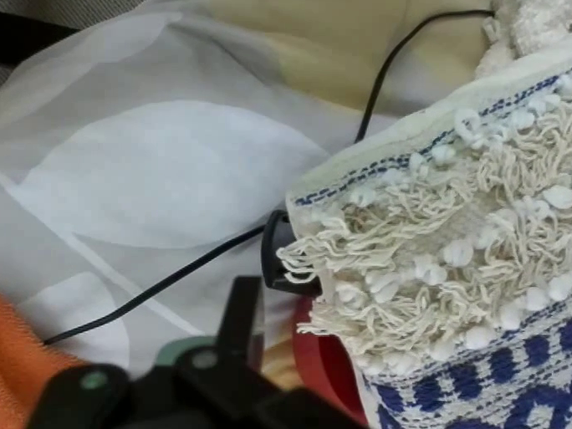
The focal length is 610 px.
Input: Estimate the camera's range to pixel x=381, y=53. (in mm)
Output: 444mm
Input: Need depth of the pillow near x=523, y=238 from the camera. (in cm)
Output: 29.7cm
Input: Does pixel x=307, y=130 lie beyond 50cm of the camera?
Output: No
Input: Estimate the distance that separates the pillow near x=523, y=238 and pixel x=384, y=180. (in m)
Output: 0.079m
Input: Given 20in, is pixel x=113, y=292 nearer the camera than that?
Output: Yes
